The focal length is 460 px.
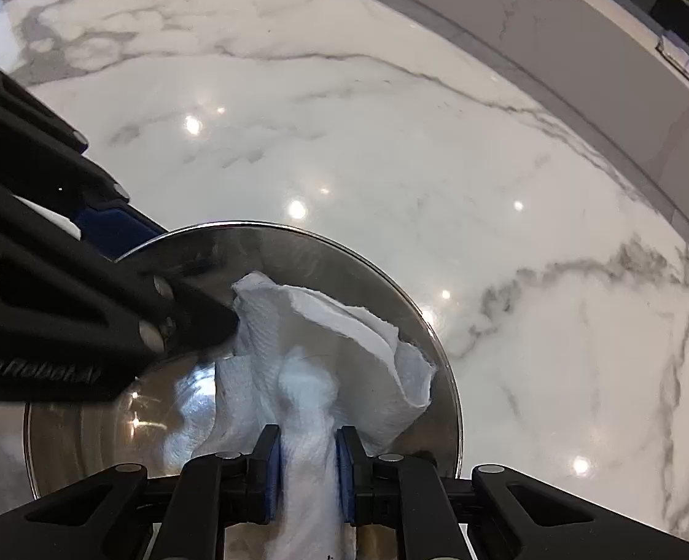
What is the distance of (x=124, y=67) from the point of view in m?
0.273

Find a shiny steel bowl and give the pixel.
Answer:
(358, 264)

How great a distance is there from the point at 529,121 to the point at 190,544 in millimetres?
370

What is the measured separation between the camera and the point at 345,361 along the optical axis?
0.412 feet

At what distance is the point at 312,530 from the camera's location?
0.345 ft

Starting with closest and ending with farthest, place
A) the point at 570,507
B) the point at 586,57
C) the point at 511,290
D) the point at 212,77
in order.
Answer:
the point at 570,507 < the point at 511,290 < the point at 212,77 < the point at 586,57

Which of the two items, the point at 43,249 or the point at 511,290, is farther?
the point at 511,290

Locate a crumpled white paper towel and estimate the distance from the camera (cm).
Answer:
(315, 344), 12.8 cm

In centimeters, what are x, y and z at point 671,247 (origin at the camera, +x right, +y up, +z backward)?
(27.7, 3.5, -31.7)

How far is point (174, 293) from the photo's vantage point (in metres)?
0.117

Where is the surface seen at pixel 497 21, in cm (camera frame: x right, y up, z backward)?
(43.5, 73.6, -110.0)

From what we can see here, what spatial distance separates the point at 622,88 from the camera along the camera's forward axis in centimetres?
97.9

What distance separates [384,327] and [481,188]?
18.3 cm

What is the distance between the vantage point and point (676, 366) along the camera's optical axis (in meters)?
0.258

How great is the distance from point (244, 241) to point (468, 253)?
0.155m

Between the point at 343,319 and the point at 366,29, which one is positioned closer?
the point at 343,319

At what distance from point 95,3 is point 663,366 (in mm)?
534

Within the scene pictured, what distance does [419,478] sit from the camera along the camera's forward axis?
0.089m

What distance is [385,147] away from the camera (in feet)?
0.916
